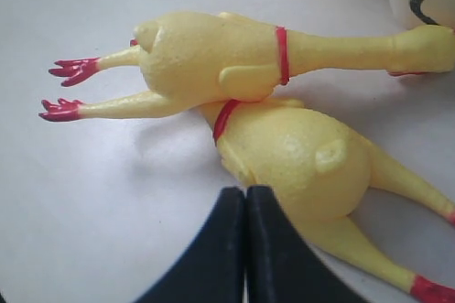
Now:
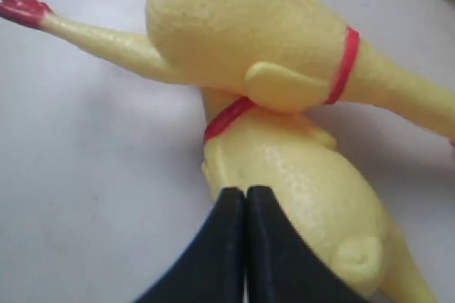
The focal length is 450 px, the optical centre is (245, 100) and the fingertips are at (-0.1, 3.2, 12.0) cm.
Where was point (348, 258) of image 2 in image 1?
[323, 156]
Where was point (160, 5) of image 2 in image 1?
[147, 61]
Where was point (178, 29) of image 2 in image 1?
[163, 70]
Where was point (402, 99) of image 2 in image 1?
[330, 55]
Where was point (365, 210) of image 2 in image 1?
[328, 127]
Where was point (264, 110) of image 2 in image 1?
[245, 103]
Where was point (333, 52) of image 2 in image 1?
[270, 43]
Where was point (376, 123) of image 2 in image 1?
[335, 86]
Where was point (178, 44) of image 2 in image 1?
[167, 80]
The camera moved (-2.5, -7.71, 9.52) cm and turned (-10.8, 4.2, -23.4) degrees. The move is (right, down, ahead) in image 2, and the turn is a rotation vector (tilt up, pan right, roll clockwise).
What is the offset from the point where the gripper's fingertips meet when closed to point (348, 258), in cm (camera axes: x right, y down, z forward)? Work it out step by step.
Same point in image 1: (323, 156)
Lens distortion: small
With the camera's turn undone = (323, 156) rotated by (10.8, -4.2, 23.4) degrees = (278, 92)
Parallax in y = 92 - 258 = -166 px
Pixels from centre = 92 - 100 = -8 px
Depth = (focal length * move down - pixels from centre * move ahead) / parallax = (450 * (-7.71) - (-8) * 9.52) / (-166) = (-3469.5 - (-76.16)) / (-166) = -3393.34 / (-166) = 20.4 cm
Right of the camera = (x - centre x) * depth / focal length = (348 - 245) * 20.4 / 450 = 4.7 cm
Down from the camera = (y - centre y) * depth / focal length = (258 - 100) * 20.4 / 450 = 7.2 cm
From the fingertips = (right, down, depth) - fingertips = (4.7, 7.2, 20.4) - (-0.1, 3.2, 12.0) = (4.8, 4.0, 8.4) cm
Between the fingers? no
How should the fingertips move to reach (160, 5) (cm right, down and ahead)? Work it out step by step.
Same point in image 1: (147, 61)
Lens distortion: small
With the camera's turn undone = (147, 61) rotated by (10.8, -4.2, 23.4) degrees = (151, -72)
Parallax in y = -72 - 5 = -77 px
Pixels from centre = -72 - 100 = -172 px
Depth = (focal length * move down - pixels from centre * move ahead) / parallax = (450 * (-7.71) - (-172) * 9.52) / (-77) = (-3469.5 - (-1637.44)) / (-77) = -1832.06 / (-77) = 23.8 cm
Right of the camera = (x - centre x) * depth / focal length = (160 - 245) * 23.8 / 450 = -4.5 cm
Down from the camera = (y - centre y) * depth / focal length = (5 - 100) * 23.8 / 450 = -5.0 cm
From the fingertips = (right, down, depth) - fingertips = (-4.5, -5.0, 23.8) - (-0.1, 3.2, 12.0) = (-4.4, -8.2, 11.8) cm
Between the fingers? no
